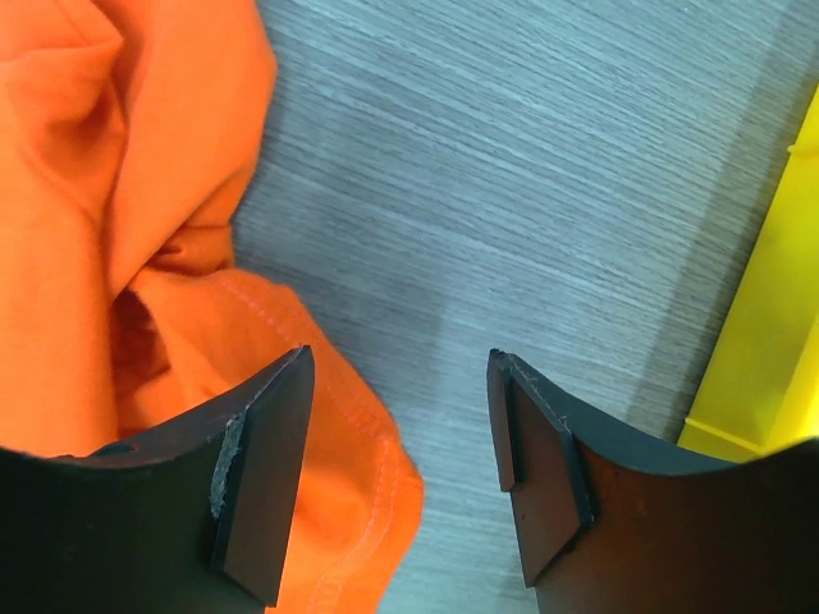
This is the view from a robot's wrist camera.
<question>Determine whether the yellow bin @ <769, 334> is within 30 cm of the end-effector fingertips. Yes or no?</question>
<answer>yes</answer>
